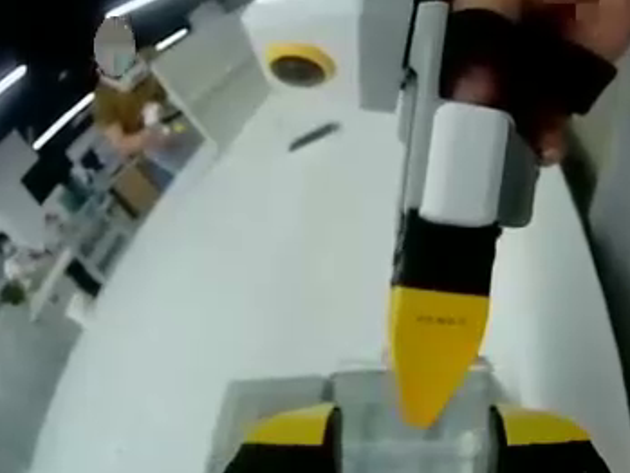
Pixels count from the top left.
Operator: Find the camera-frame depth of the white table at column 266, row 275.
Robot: Approx. 0.500 meters.
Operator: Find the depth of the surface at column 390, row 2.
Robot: Approx. 0.101 meters.
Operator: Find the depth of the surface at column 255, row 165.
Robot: Approx. 0.849 meters.
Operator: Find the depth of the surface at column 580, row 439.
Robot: Approx. 0.068 meters.
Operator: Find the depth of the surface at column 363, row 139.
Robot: Approx. 0.610 meters.
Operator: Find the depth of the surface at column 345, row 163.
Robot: Approx. 0.586 meters.
